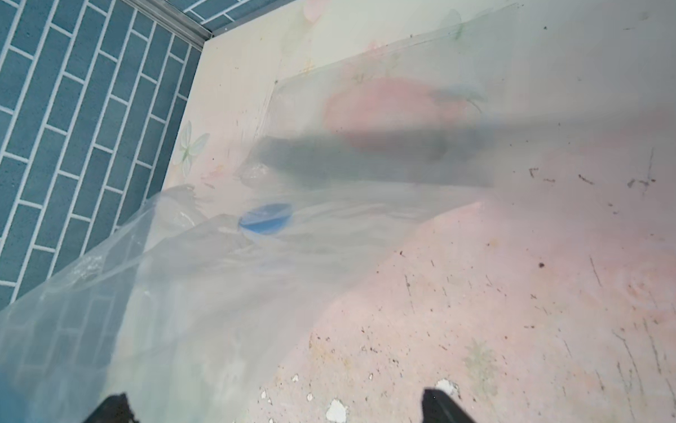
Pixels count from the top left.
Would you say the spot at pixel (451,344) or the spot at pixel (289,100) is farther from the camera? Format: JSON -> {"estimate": "spot at pixel (289,100)"}
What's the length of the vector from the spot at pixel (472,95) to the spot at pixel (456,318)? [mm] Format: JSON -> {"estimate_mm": 173}
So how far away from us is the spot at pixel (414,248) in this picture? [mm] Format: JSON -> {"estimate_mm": 345}
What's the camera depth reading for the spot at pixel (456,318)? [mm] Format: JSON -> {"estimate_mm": 311}
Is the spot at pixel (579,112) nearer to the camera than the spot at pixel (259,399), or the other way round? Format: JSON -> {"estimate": "spot at pixel (579,112)"}
